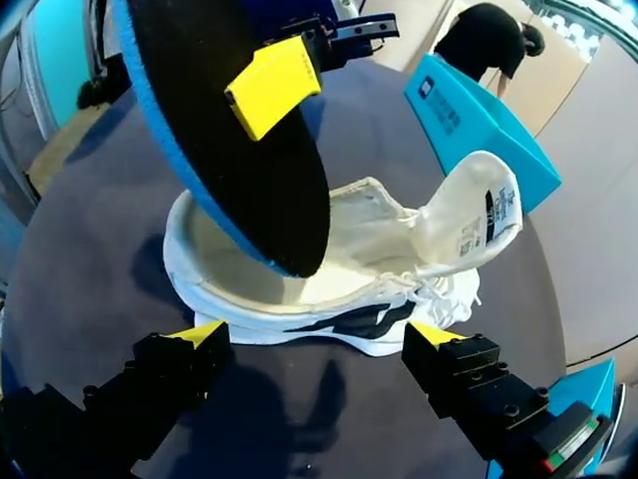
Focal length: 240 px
How far is the spot at pixel (444, 103) from me, looking through this camera? A rough figure will do. Tell me briefly. -> Somewhere near 15 inches.
Please report the distance between the lens and the spot at pixel (397, 221). A rough figure will do. Answer in a sentence. -> It's 6 inches away.
Tell me the distance from the camera to the spot at pixel (290, 367). A rough figure will do. Answer in a sentence. -> That's 7 inches.
Is the spot at pixel (135, 104) further back in the scene than the spot at pixel (159, 172)? Reply YES or NO. -> YES
Estimate how far from the lens the spot at pixel (455, 212) is. A rough figure will do. Tell me briefly. -> Looks like 5 inches.
What's the depth of the spot at pixel (434, 128) in this frame? A rough figure will do. Tell me briefly. -> Roughly 17 inches from the viewpoint.
